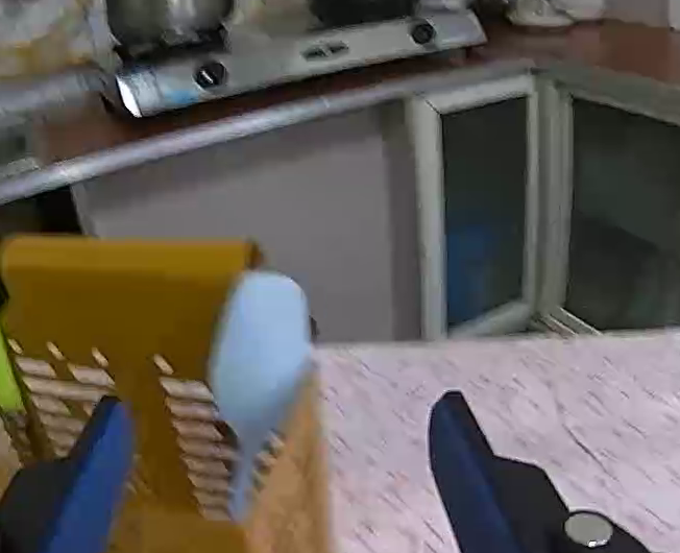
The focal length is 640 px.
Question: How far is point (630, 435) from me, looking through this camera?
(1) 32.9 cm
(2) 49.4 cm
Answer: 1

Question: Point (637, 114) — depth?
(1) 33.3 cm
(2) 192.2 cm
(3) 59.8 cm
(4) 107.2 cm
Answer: 4

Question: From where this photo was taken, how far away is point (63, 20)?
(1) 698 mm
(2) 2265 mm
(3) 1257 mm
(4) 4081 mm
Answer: 3

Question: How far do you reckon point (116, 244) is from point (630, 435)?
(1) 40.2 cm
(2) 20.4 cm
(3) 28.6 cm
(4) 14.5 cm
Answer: 3

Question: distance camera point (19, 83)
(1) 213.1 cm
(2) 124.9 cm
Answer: 2

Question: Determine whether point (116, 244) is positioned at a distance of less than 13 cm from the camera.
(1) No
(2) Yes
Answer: 1

